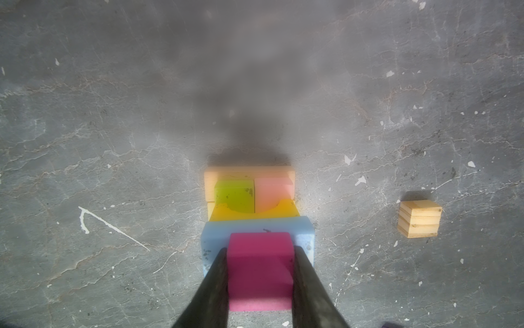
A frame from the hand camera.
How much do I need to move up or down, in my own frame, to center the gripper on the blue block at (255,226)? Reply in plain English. To line the gripper up with the blue block at (255,226) in its own frame, it must move 0.9 cm up.
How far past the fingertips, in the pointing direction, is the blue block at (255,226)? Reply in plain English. Moving straight along its axis, the tool tip reaches the level of the blue block at (255,226) after 1.4 cm.
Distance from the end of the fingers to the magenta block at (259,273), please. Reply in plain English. The magenta block at (259,273) sits 1.4 cm from the gripper's fingertips.
